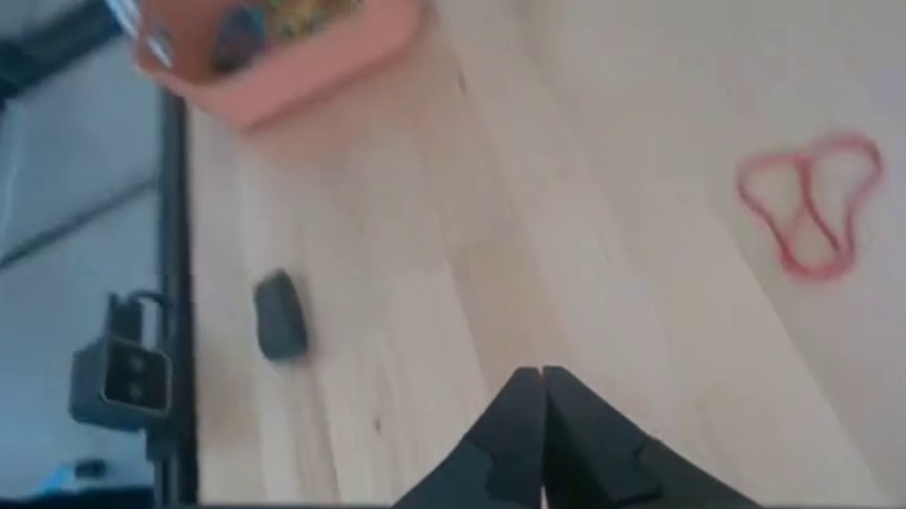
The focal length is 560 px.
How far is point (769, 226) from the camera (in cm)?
27.2
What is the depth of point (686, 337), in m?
0.266
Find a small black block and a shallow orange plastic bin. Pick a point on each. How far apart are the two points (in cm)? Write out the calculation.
Small black block: pixel (281, 318), depth ≈ 33.4 cm
Shallow orange plastic bin: pixel (303, 67), depth ≈ 39.2 cm
Difference in the image plane ≈ 17.6 cm
Depth difference = 39.2 - 33.4 = 5.8 cm
Total distance = √(difference in the image plane² + depth difference²) = √(17.6² + 5.8²) = 18.5 cm
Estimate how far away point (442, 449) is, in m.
0.287
